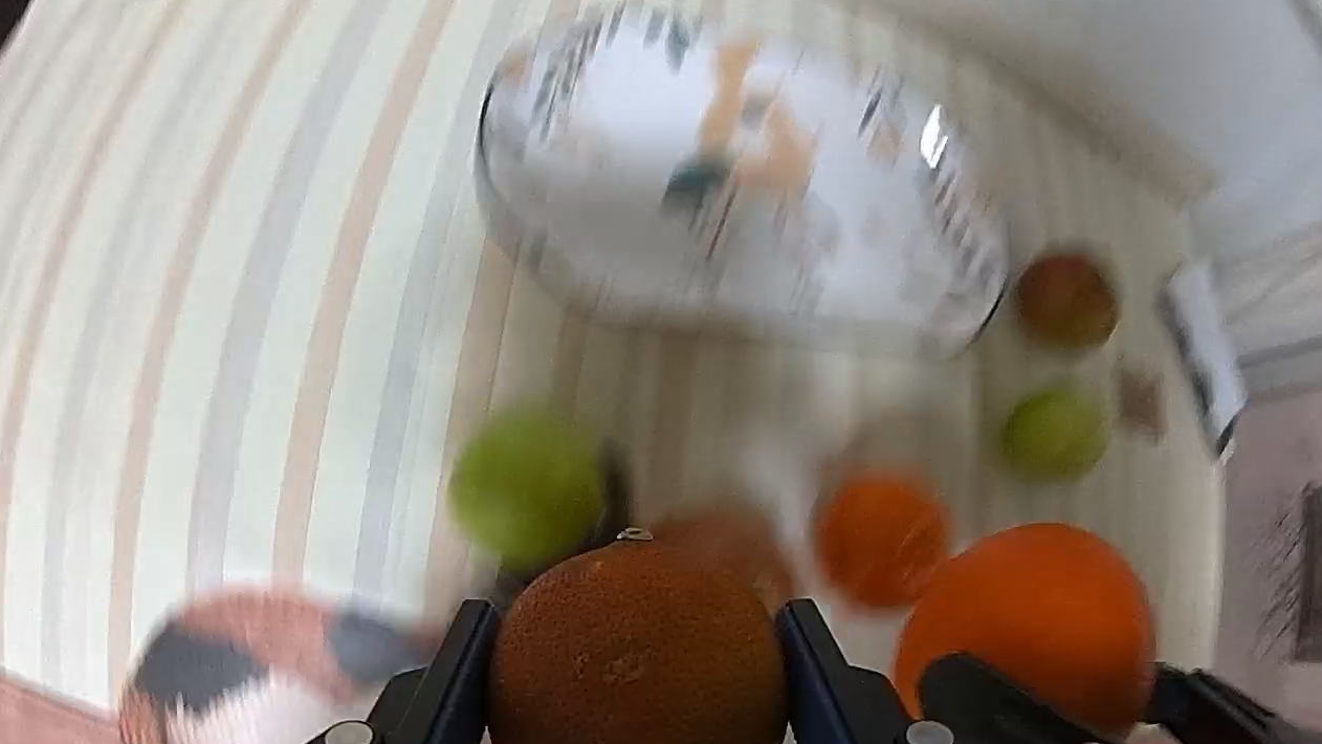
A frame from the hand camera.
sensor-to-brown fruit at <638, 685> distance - 9 centimeters
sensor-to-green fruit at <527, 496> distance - 22 centimeters
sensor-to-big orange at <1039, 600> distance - 14 centimeters
